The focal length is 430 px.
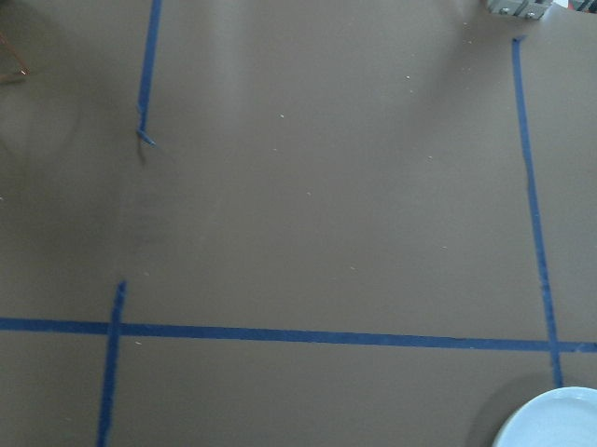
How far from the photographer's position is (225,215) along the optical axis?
15.66 inches

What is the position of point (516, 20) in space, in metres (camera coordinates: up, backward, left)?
(0.243, -0.509, -0.256)

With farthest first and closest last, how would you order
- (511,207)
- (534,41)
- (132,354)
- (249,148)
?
(534,41) → (511,207) → (249,148) → (132,354)

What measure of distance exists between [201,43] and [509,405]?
1.495ft

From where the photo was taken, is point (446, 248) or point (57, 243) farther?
point (446, 248)

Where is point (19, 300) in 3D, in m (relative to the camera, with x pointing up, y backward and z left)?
(-0.061, -0.354, 0.229)

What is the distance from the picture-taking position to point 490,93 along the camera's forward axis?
1.564 ft

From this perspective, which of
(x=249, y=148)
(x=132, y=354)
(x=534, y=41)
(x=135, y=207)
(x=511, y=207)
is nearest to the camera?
(x=132, y=354)

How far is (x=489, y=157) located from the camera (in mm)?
456

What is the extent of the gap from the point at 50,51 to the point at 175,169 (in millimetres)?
168

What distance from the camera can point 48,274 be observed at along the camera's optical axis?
0.363 meters

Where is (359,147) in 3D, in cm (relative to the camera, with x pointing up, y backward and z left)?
(7.9, -43.6, -6.1)

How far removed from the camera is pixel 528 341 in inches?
16.20

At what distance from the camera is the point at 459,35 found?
490mm

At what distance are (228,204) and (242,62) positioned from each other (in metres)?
0.151

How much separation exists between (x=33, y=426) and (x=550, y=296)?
471mm

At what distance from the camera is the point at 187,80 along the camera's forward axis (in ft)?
1.399

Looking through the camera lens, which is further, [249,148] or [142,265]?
[249,148]

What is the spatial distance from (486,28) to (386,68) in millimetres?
140

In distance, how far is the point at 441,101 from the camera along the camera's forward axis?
465 millimetres

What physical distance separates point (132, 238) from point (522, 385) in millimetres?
378

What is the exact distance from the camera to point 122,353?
1.167ft

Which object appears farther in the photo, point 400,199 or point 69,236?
point 400,199
